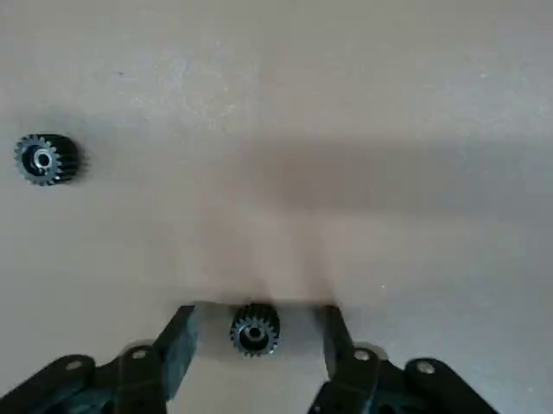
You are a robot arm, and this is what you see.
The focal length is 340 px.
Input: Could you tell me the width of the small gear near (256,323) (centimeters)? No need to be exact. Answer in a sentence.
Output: The breadth of the small gear near (256,323) is about 2 centimeters.
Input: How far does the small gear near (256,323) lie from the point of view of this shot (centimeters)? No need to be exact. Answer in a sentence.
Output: Measured from the camera, the small gear near (256,323) is 14 centimeters away.
